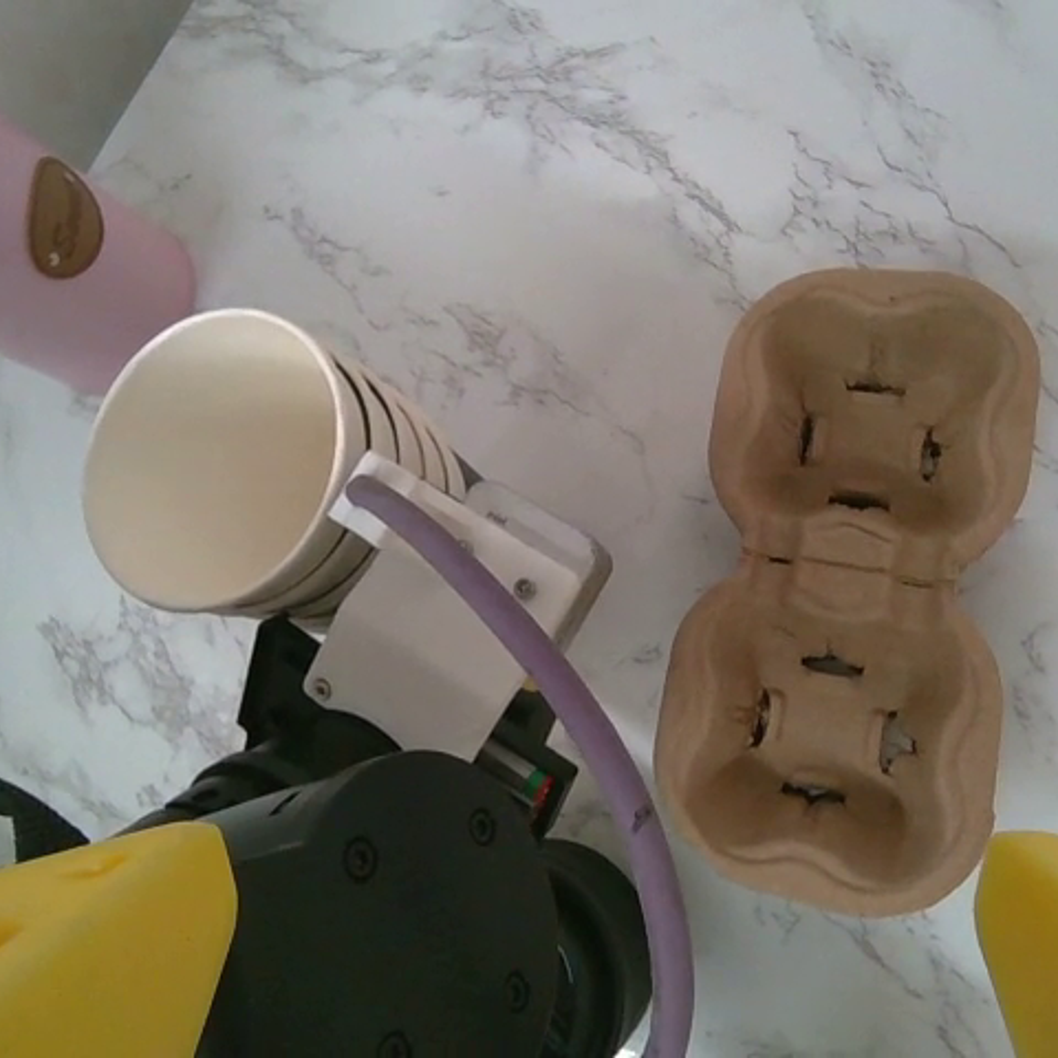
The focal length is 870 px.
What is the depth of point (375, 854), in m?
0.131
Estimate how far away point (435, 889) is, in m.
0.138
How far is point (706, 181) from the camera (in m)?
0.411
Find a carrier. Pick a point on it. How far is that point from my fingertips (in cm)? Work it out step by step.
Where the fingertips would meet: at (604, 871), depth ≈ 9.3 cm
Carrier: at (843, 596), depth ≈ 28.7 cm
Ahead = object depth - fingertip depth = 28.7 - 9.3 = 19.4 cm
Right of the fingertips ≈ 8.0 cm
Down from the fingertips ≈ -1.6 cm
Distance = sqrt(ahead^2 + right^2 + down^2) = sqrt(19.4^2 + 8.0^2 + (-1.6)^2) = 21.0 cm
